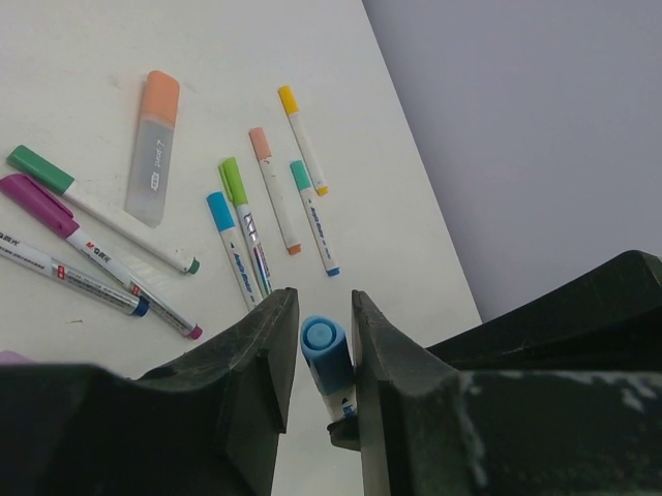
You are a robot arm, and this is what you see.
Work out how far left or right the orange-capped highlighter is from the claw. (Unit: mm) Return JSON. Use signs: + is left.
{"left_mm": 122}

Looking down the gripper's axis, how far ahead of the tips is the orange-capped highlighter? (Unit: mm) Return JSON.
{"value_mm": 147}

